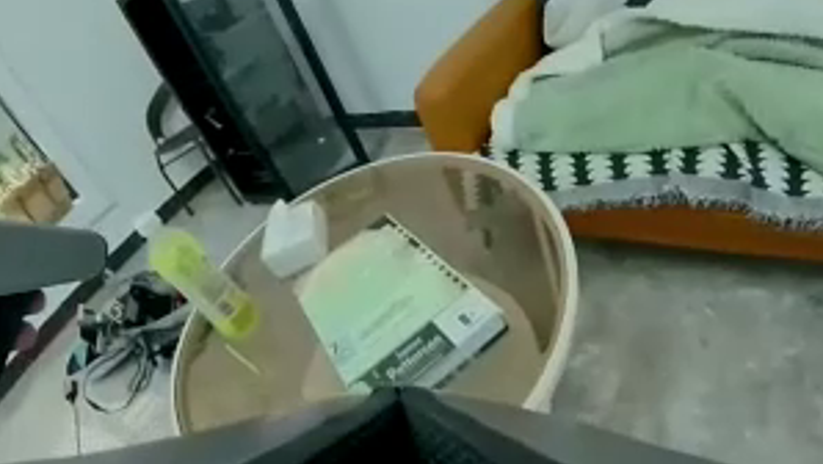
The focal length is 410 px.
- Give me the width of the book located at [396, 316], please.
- 0.167 metres
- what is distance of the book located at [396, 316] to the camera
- 0.448 metres
